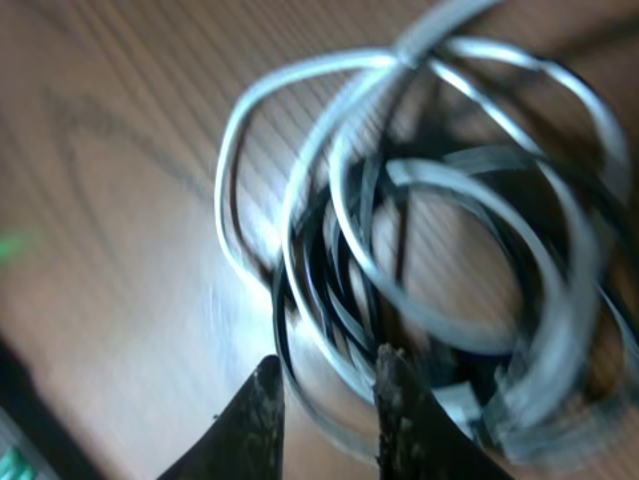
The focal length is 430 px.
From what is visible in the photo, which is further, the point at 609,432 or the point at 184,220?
the point at 184,220

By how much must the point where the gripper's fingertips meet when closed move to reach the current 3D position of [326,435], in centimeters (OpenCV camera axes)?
(0.3, 4.8, 8.8)

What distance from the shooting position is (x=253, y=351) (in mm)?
185

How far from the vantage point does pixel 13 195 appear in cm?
21.7

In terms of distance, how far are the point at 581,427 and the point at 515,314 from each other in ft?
0.144

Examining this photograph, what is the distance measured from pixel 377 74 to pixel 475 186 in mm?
45

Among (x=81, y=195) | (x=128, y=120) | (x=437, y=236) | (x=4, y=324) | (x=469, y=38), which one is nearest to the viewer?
(x=469, y=38)

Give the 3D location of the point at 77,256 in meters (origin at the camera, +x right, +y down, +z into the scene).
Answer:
(-0.119, 0.008, 0.212)

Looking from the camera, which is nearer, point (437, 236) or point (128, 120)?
point (437, 236)

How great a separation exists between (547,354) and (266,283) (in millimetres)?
102

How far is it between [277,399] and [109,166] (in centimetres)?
14.5

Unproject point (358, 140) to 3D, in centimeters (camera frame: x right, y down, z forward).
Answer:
(1.3, -3.2, 14.0)

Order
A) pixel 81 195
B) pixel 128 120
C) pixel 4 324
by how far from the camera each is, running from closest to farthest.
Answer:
pixel 128 120, pixel 81 195, pixel 4 324

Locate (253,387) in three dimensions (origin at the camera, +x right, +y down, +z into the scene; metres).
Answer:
(-0.012, 0.026, 0.076)

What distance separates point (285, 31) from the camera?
138 mm

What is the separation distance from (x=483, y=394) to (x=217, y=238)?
0.375ft

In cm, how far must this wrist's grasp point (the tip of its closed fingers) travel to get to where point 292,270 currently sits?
7.2

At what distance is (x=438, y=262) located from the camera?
0.465 ft

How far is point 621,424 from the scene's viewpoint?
13.4cm

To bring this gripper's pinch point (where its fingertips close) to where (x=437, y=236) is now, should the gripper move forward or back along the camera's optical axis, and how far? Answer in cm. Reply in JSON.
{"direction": "forward", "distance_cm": 4.4}

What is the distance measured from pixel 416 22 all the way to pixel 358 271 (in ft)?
0.265

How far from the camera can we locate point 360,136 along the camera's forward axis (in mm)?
139

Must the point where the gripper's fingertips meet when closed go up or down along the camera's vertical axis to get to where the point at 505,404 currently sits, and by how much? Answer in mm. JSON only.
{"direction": "down", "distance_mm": 21}

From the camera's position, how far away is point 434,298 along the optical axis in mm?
146

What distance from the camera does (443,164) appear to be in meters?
0.132

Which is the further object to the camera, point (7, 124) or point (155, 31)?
point (7, 124)

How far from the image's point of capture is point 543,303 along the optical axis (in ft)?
0.434
